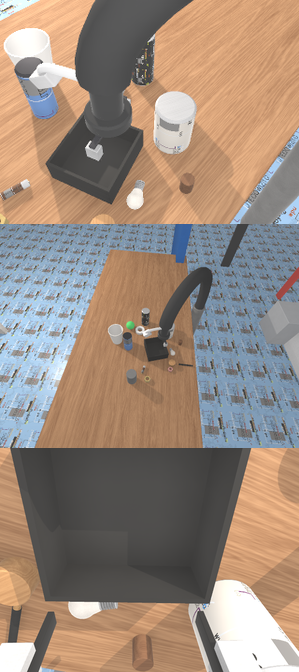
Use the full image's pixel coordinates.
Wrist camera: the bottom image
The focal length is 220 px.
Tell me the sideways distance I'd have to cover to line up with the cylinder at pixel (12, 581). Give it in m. 0.105 m left
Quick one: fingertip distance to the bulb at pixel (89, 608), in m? 0.102 m
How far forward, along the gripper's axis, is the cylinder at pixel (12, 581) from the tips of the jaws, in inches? 2.9 in
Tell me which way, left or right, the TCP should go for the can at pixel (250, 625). right
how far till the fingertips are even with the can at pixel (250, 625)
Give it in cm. 2.8 cm
